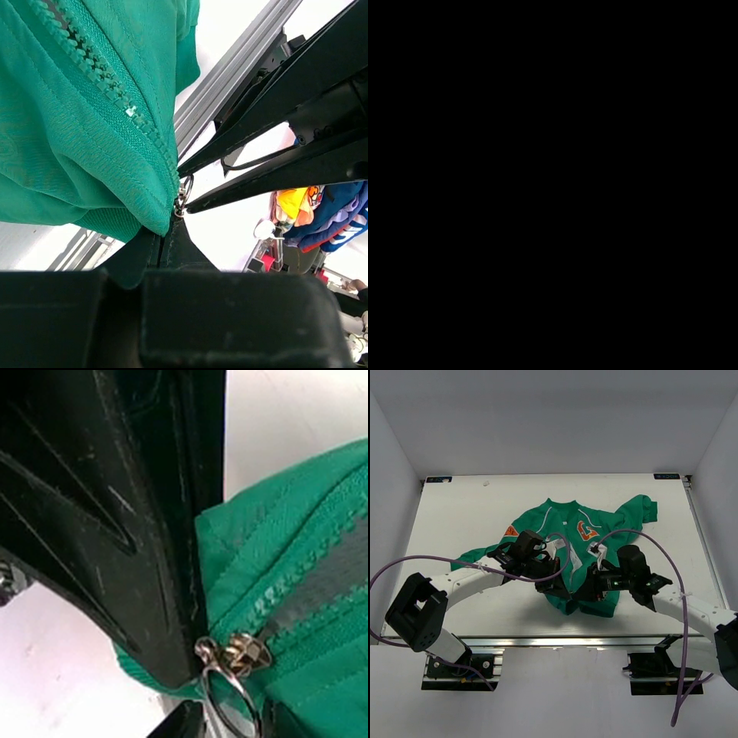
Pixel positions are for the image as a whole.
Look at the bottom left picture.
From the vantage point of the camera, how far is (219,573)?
13.9 cm

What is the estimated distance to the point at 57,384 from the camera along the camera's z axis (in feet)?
0.416

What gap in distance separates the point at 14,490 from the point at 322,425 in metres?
0.176

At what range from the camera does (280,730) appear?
0.117 m

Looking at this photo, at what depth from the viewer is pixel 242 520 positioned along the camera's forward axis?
135 millimetres

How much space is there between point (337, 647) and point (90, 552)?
57mm

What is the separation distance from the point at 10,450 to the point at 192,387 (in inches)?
1.48

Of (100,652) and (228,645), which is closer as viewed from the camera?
(228,645)

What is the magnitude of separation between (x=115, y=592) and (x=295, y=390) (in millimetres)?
192

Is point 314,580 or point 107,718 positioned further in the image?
point 107,718

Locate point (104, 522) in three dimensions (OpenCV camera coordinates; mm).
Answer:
(-16, -6, 138)

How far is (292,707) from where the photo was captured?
134 millimetres

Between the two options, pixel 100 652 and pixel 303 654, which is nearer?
pixel 303 654

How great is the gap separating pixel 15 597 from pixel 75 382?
0.352 meters

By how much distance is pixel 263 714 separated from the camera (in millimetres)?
135

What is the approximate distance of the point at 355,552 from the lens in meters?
0.128

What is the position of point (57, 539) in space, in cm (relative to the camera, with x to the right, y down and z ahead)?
(-2.8, -0.3, 15.0)

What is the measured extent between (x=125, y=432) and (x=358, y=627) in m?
0.059

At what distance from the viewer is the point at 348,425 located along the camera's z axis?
281mm

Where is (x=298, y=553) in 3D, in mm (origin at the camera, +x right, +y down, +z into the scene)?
(23, 0, 128)

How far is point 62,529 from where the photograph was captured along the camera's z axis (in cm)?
14.8
